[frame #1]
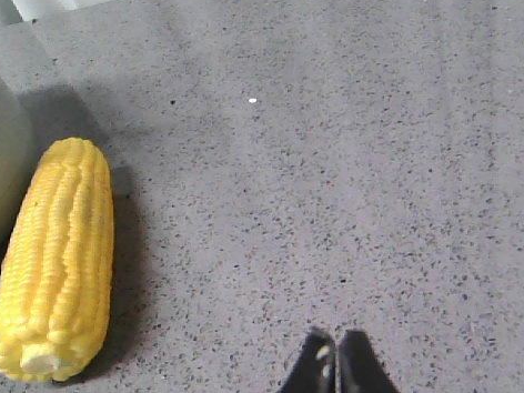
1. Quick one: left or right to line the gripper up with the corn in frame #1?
left
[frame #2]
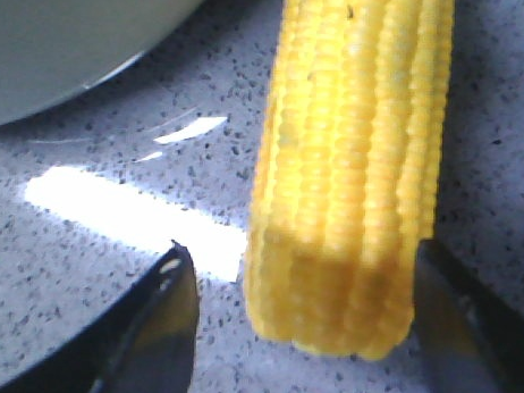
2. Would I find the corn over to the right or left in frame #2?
right
